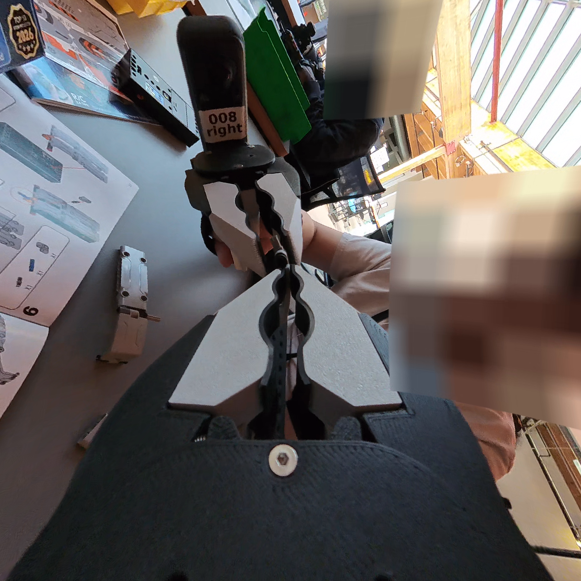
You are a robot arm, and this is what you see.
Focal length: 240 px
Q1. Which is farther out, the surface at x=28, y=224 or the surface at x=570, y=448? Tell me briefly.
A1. Looks like the surface at x=570, y=448.

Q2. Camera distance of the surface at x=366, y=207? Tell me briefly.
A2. Its depth is about 4.668 m.

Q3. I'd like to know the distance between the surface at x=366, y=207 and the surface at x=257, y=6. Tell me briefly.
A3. Around 3.940 m.

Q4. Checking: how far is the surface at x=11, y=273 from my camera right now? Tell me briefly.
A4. That's 0.166 m.

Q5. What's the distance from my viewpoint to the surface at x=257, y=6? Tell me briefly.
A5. Looks like 1.083 m.

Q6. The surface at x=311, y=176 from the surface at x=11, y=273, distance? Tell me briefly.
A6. My estimate is 1.141 m.

